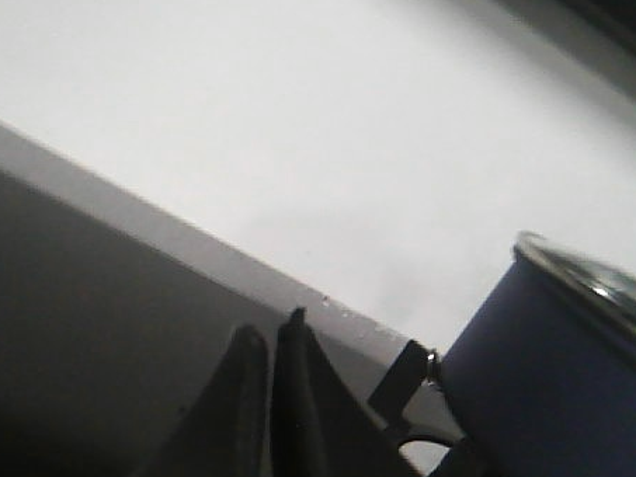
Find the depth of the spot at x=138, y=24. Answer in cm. Somewhere near 50.5 centimetres.
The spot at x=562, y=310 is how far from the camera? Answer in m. 0.324 metres.
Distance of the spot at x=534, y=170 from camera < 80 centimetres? Yes
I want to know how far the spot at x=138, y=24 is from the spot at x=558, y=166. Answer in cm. It's about 37.3 centimetres.
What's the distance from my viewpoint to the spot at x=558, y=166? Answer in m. 0.611 metres from the camera.
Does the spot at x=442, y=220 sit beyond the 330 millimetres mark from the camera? Yes
